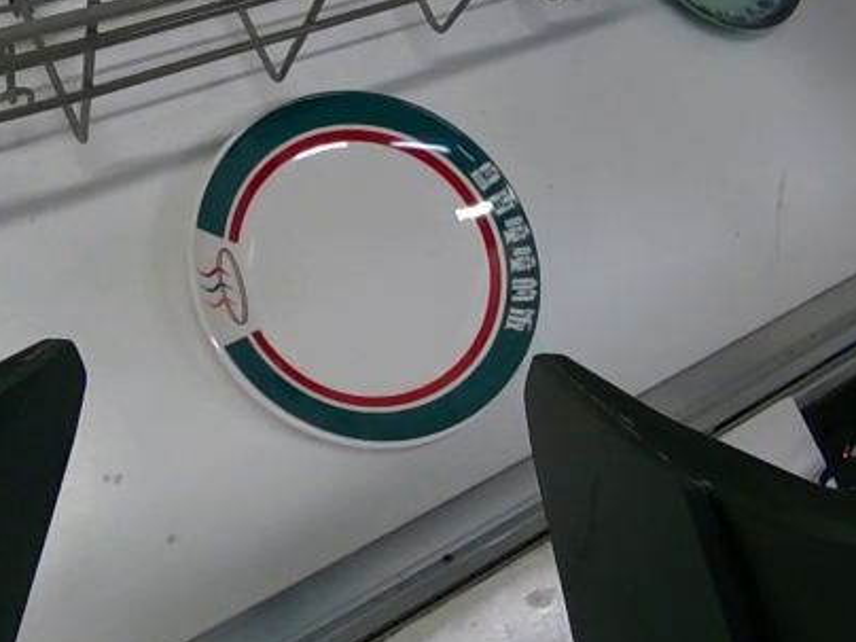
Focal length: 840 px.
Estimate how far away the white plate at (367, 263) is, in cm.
45.5
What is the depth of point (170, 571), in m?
0.393
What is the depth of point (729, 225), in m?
0.555
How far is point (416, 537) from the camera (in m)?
0.432
